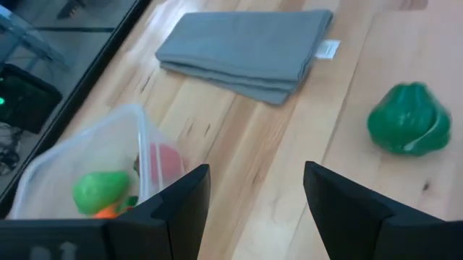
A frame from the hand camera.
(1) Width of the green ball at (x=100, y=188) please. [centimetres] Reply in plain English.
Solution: The real width of the green ball at (x=100, y=188) is roughly 4.1 centimeters.
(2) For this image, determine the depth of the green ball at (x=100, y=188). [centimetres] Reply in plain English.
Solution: The distance between the lens and the green ball at (x=100, y=188) is 26.5 centimeters.
